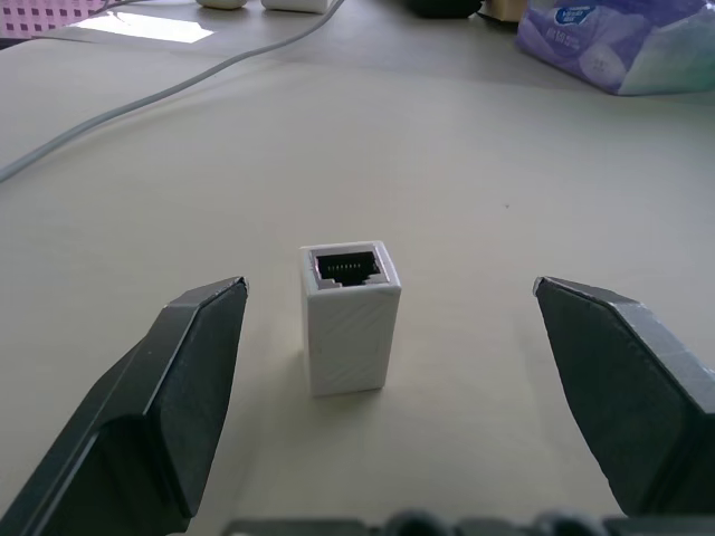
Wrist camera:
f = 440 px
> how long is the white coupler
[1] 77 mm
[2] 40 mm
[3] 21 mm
[2]
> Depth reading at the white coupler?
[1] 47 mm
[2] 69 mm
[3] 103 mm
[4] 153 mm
[3]
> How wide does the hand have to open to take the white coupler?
22 mm
